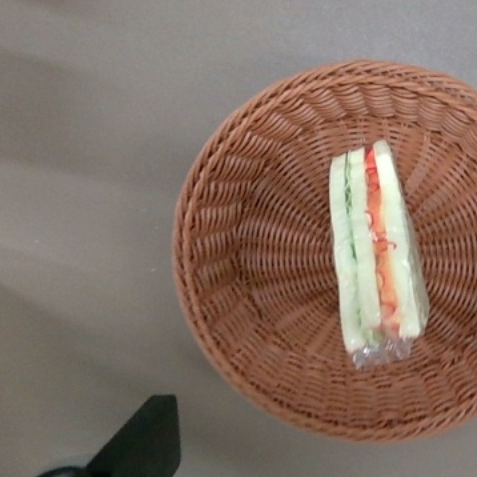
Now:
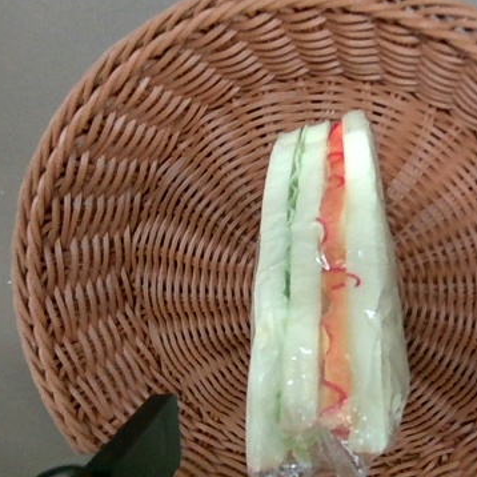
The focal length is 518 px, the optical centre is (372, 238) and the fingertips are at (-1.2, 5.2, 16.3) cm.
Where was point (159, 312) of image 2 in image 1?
[258, 280]
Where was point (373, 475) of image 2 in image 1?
[410, 375]
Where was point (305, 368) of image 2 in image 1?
[372, 295]
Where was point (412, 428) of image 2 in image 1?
[433, 342]
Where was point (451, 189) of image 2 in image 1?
[445, 183]
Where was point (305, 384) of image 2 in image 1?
[373, 303]
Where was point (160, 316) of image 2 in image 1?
[259, 282]
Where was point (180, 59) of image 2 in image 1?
[270, 118]
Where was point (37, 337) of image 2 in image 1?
[192, 300]
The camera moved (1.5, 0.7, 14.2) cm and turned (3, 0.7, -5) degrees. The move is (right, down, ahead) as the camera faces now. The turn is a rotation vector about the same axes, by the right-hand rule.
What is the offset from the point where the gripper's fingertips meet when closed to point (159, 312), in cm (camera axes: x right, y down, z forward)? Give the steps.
Match in image 1: (258, 280)
Lens distortion: small
Without the rotation = (258, 280) rotated by (-3, -0.7, 5) degrees = (246, 297)
Parallax in x = 246 − 159 = 87 px
Pixels from centre = 246 − 372 = -126 px
Depth = (focal length × move right − pixels from centre × move ahead) ÷ parallax = (518 × 1.5 − (-126) × 14.2) ÷ 87 = (777 − (-1789.2)) ÷ 87 = 2566.2 ÷ 87 = 29.5 cm
Right of the camera = (x − centre x) × depth ÷ focal length = (159 − 372) × 29.5 ÷ 518 = -12.1 cm
Down from the camera = (y − centre y) × depth ÷ focal length = (312 − 238) × 29.5 ÷ 518 = 4.2 cm
From the fingertips = (right, down, depth) − fingertips = (-12.1, 4.2, 29.5) − (-1.2, 5.2, 16.3) = (-10.9, -1.0, 13.2) cm
Is that point where the fingertips would close? no
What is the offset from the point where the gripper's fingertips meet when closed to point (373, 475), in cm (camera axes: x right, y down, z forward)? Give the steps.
Match in image 1: (410, 375)
Lens distortion: small
Without the rotation = (410, 375) rotated by (-3, -0.7, 5) degrees = (391, 407)
Parallax in y = 407 − 475 = -68 px
Pixels from centre = 407 − 238 = 169 px
Depth = (focal length × move down − pixels from centre × move ahead) ÷ parallax = (518 × 0.7 − 169 × 14.2) ÷ (-68) = (362.6 − 2399.8) ÷ (-68) = -2037.2 ÷ (-68) = 30.0 cm
Right of the camera = (x − centre x) × depth ÷ focal length = (373 − 372) × 30.0 ÷ 518 = 0.1 cm
Down from the camera = (y − centre y) × depth ÷ focal length = (475 − 238) × 30.0 ÷ 518 = 13.7 cm
From the fingertips = (right, down, depth) − fingertips = (0.1, 13.7, 30.0) − (-1.2, 5.2, 16.3) = (1.3, 8.5, 13.7) cm
Is that point where the fingertips would close? no
